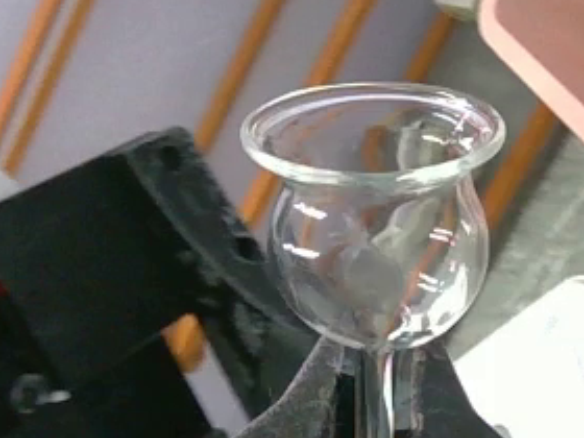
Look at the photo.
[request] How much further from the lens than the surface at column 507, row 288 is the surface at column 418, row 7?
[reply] 10.4 centimetres
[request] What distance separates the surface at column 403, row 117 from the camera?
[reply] 14.1 centimetres
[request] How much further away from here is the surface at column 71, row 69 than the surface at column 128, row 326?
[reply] 41.0 centimetres
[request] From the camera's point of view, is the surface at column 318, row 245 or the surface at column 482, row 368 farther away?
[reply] the surface at column 482, row 368
